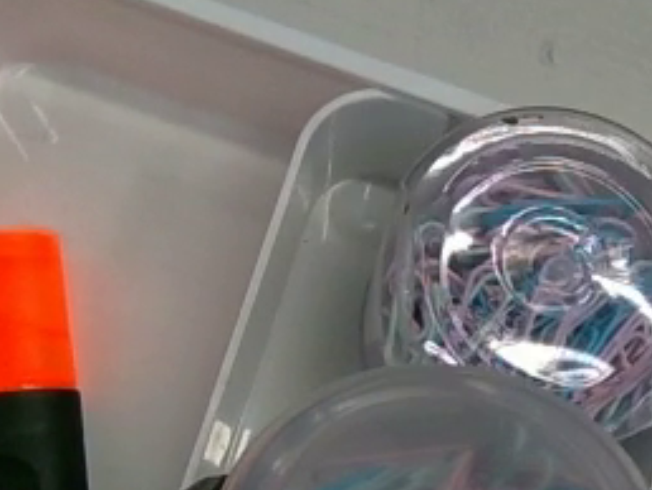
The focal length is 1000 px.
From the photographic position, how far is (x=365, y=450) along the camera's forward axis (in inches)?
5.05

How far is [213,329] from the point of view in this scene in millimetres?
214

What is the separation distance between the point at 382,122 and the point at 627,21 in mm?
85

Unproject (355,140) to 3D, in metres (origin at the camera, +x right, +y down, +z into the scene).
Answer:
(0.006, -0.020, 0.205)

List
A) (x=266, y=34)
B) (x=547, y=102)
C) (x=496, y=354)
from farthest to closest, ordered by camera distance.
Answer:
1. (x=547, y=102)
2. (x=266, y=34)
3. (x=496, y=354)

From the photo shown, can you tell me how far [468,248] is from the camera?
170 millimetres

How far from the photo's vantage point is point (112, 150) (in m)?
0.23

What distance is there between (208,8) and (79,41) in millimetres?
39

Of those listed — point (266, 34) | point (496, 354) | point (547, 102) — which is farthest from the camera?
point (547, 102)

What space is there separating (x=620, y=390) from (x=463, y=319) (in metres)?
0.03

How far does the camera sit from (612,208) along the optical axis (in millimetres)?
170

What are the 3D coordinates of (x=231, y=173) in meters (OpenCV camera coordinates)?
(-0.020, -0.015, 0.226)

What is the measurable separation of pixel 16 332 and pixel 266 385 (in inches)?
1.91

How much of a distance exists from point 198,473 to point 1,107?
0.303ft

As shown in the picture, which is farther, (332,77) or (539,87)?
(539,87)

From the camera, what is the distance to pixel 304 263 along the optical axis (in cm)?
21.9

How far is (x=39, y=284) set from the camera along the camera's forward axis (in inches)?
7.87

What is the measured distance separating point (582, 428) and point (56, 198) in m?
0.14

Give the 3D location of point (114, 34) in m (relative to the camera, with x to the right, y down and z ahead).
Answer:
(-0.040, -0.040, 0.208)

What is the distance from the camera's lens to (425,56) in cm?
24.1

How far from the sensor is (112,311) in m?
0.21

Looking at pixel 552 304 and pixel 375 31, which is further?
pixel 375 31

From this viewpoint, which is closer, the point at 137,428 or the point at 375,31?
the point at 137,428
